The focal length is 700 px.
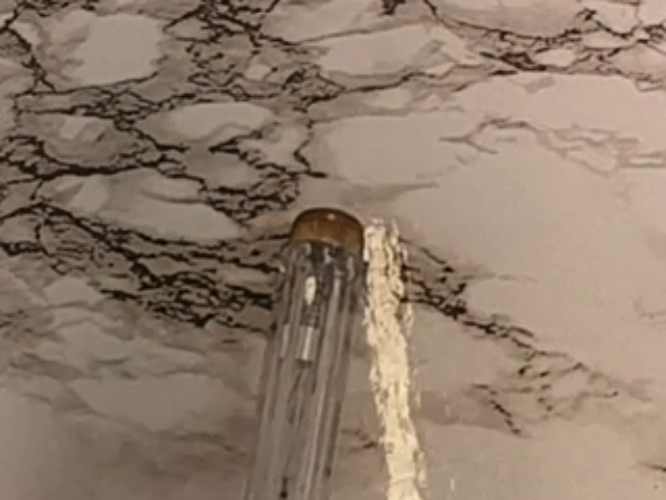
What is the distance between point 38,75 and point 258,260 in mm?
69

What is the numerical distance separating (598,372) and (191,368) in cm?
7.4

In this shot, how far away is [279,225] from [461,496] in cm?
6.0

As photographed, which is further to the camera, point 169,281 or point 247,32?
point 247,32

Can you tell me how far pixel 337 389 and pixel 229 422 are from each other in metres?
0.020

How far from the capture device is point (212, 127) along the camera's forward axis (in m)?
0.140

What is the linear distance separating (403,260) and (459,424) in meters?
0.032

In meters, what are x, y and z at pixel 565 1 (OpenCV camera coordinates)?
(0.057, -0.061, 0.158)

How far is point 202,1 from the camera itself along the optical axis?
0.154 meters

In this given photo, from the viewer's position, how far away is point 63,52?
0.148 meters

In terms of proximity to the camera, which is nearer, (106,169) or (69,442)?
(69,442)

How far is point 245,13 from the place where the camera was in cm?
15.3

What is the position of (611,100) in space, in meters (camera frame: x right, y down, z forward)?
(0.062, -0.034, 0.147)

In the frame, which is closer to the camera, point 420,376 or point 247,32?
point 420,376

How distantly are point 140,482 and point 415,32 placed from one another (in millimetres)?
110

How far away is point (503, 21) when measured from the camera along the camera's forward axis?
154 millimetres

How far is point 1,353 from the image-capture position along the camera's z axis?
12.0 centimetres

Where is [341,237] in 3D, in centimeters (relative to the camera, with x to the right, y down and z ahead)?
(0.2, -0.2, 13.1)

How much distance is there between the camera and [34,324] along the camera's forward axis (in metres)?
0.122

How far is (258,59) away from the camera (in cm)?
14.7

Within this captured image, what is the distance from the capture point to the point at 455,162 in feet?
0.455
